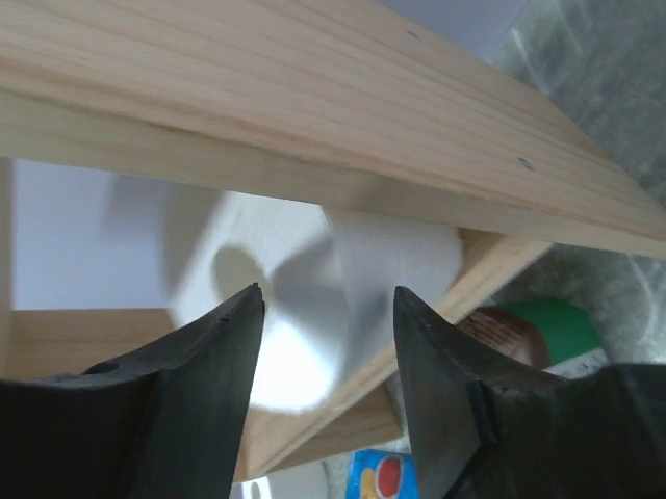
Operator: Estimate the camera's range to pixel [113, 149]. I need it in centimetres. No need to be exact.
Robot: 8 centimetres
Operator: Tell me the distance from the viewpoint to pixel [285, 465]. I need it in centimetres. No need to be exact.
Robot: 43 centimetres
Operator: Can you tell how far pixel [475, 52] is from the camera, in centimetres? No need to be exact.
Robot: 46 centimetres
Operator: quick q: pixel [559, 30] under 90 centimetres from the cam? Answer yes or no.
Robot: yes
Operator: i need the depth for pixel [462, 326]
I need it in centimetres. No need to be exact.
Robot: 33 centimetres
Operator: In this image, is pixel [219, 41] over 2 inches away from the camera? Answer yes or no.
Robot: yes
